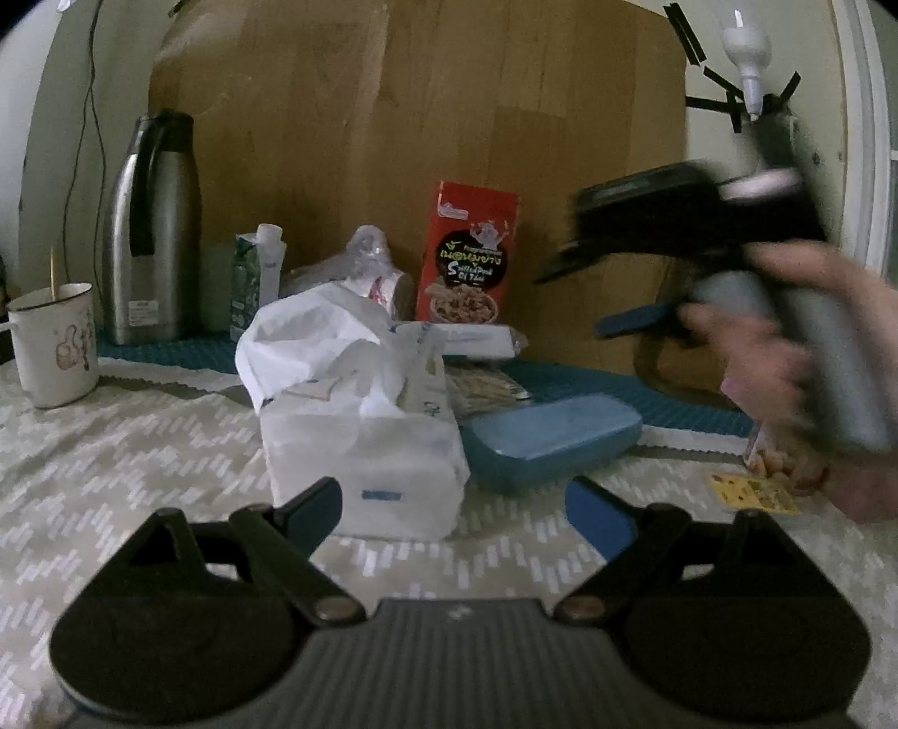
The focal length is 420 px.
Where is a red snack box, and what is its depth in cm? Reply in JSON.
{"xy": [466, 253], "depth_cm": 38.6}
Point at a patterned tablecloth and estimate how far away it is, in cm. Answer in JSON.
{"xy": [113, 477], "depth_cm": 16.2}
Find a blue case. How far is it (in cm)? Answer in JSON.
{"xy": [550, 438], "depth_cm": 23.1}
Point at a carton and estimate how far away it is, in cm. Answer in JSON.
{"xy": [256, 281], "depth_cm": 37.7}
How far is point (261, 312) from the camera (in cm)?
19.6
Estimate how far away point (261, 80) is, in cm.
38.2
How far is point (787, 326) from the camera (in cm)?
14.9
